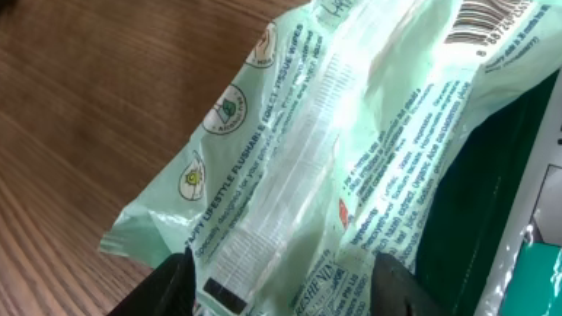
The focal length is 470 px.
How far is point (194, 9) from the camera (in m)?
0.212
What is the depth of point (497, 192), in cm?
11.9
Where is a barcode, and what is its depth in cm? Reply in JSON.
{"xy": [492, 8], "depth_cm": 10.1}
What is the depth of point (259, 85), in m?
0.112
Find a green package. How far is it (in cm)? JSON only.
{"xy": [291, 192], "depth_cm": 10.5}
